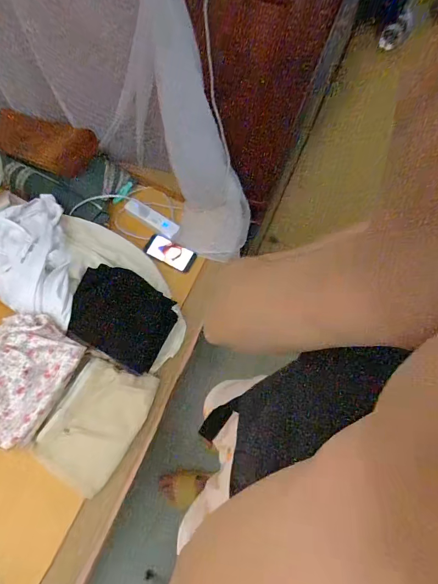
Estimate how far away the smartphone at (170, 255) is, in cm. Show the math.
Edges: (147, 242), (192, 265)
Real size across the view ~ 13.9 cm
Size in the image = sqrt((192 - 147)**2 + (265 - 242)**2) = 51 px
Focal length ~ 350 px
Distance from the camera = focal length * real size / size in the image = 350 * 13.9 / 51 = 95.4 cm
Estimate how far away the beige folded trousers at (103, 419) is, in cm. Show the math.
Edges: (152, 375), (75, 491)
Real size across the view ~ 30.5 cm
Size in the image = sqrt((152 - 75)**2 + (491 - 375)**2) = 139 px
Distance from the camera = focal length * real size / size in the image = 350 * 30.5 / 139 = 76.8 cm
